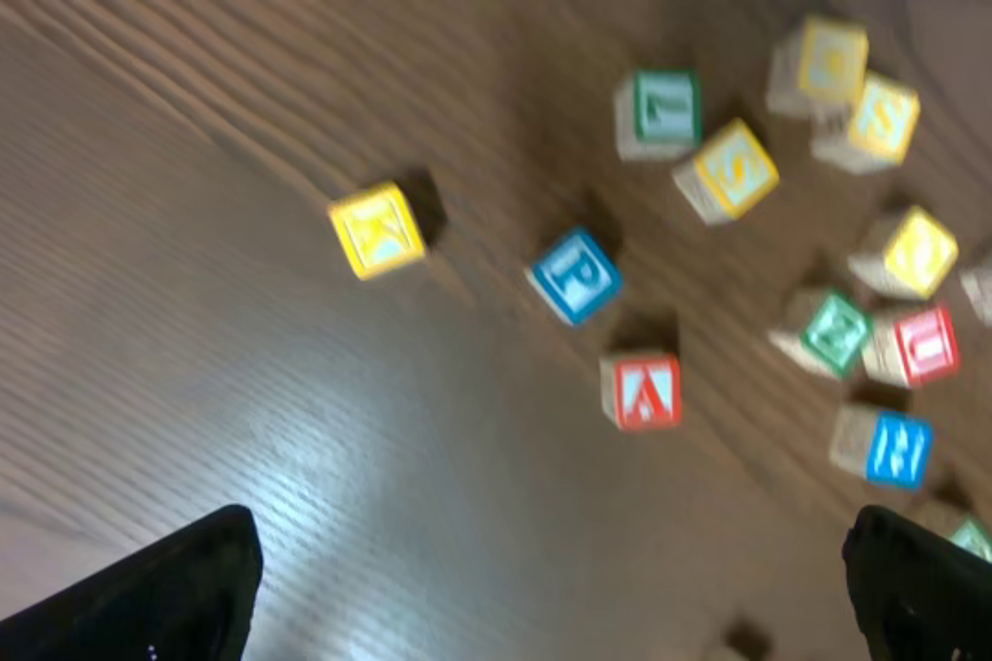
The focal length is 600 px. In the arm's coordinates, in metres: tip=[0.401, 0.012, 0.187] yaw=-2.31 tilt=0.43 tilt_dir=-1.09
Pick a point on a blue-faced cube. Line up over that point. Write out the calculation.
Blue-faced cube: at (574, 276)
Spot straight below the gripper: (483, 379)
Gap right in the picture ≈ 0.037 m
Gap up in the picture ≈ 0.049 m
Picture right, in the arm's axes = (cos(yaw), sin(yaw)) = (cos(-2.31), sin(-2.31)) = (-0.674, -0.739)
Picture up, in the arm's axes = (-sin(yaw), cos(yaw)) = (0.739, -0.674)
Move = gap right * picture right + gap up * picture up = 0.037 * (-0.674, -0.739) + 0.049 * (0.739, -0.674) = (0.011, -0.060) m
New position = tip + move = (0.401, 0.012) + (0.011, -0.060) = (0.412, -0.048) m
Length of the move = sqrt(0.011^2 + (-0.060)^2) = 0.061 m
Lined up before the move (within 0.02 m)? 0.061 >= 0.02, so no
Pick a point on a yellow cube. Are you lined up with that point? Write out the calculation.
Yellow cube: at (373, 223)
Spot straight below the gripper: (483, 379)
Gap right in the picture ≈ -0.046 m
Gap up in the picture ≈ 0.069 m
Picture right, in the arm's axes = (cos(yaw), sin(yaw)) = (cos(-2.31), sin(-2.31)) = (-0.674, -0.739)
Picture up, in the arm's axes = (-sin(yaw), cos(yaw)) = (0.739, -0.674)
Move = gap right * picture right + gap up * picture up = -0.046 * (-0.674, -0.739) + 0.069 * (0.739, -0.674) = (0.082, -0.013) m
New position = tip + move = (0.401, 0.012) + (0.082, -0.013) = (0.483, -0.001) m
Length of the move = sqrt(0.082^2 + (-0.013)^2) = 0.083 m
Lined up (within 0.02 m)? 0.083 >= 0.02, so no
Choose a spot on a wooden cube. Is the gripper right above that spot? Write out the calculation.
Wooden cube: at (724, 180)
Spot straight below the gripper: (483, 379)
Gap right in the picture ≈ 0.103 m
Gap up in the picture ≈ 0.091 m
Picture right, in the arm's axes = (cos(yaw), sin(yaw)) = (cos(-2.31), sin(-2.31)) = (-0.674, -0.739)
Picture up, in the arm's axes = (-sin(yaw), cos(yaw)) = (0.739, -0.674)
Move = gap right * picture right + gap up * picture up = 0.103 * (-0.674, -0.739) + 0.091 * (0.739, -0.674) = (-0.002, -0.137) m
New position = tip + move = (0.401, 0.012) + (-0.002, -0.137) = (0.399, -0.125) m
Length of the move = sqrt((-0.002)^2 + (-0.137)^2) = 0.137 m
Lined up (within 0.02 m)? 0.137 >= 0.02, so no
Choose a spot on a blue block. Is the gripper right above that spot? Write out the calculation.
Blue block: at (897, 461)
Spot straight below the gripper: (483, 379)
Gap right in the picture ≈ 0.197 m
Gap up in the picture ≈ -0.038 m
Picture right, in the arm's axes = (cos(yaw), sin(yaw)) = (cos(-2.31), sin(-2.31)) = (-0.674, -0.739)
Picture up, in the arm's axes = (-sin(yaw), cos(yaw)) = (0.739, -0.674)
Move = gap right * picture right + gap up * picture up = 0.197 * (-0.674, -0.739) + (-0.038) * (0.739, -0.674) = (-0.161, -0.120) m
New position = tip + move = (0.401, 0.012) + (-0.161, -0.120) = (0.240, -0.108) m
Length of the move = sqrt((-0.161)^2 + (-0.120)^2) = 0.201 m
Lined up (within 0.02 m)? 0.201 >= 0.02, so no
